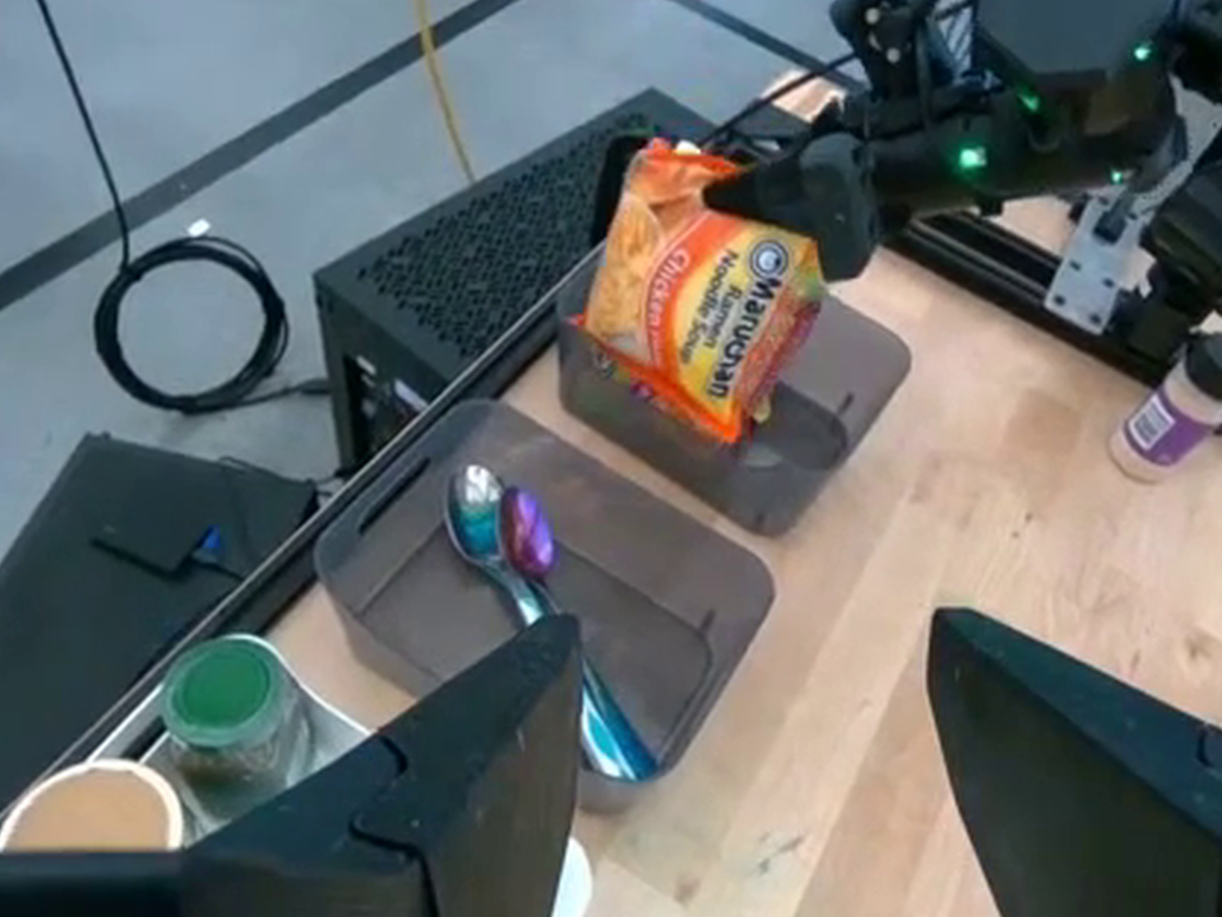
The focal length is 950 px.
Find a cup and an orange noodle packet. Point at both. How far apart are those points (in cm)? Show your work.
Cup: pixel (101, 815), depth ≈ 32.4 cm
Orange noodle packet: pixel (710, 288), depth ≈ 50.6 cm
Gap across the image ≈ 30.9 cm
Depth gap = 50.6 - 32.4 = 18.2 cm
Distance = sqrt(gap across the image^2 + depth gap^2) = sqrt(30.9^2 + 18.2^2) = 35.9 cm
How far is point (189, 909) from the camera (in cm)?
3.5
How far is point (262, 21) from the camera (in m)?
2.22
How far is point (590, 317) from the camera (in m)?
0.55
